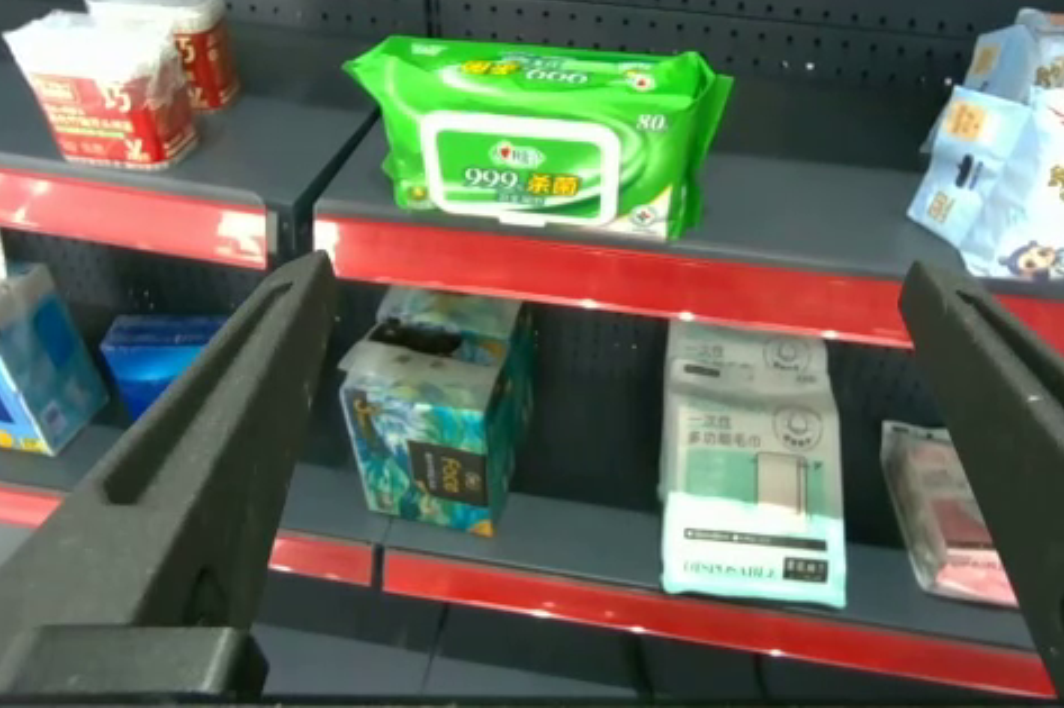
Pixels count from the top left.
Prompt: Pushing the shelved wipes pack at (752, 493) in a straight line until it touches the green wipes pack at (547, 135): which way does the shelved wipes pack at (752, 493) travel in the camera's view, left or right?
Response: left

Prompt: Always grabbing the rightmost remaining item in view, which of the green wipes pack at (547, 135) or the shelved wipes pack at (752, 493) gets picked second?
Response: the green wipes pack

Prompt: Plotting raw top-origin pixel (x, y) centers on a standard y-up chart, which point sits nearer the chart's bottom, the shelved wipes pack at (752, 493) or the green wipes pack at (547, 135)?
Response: the green wipes pack

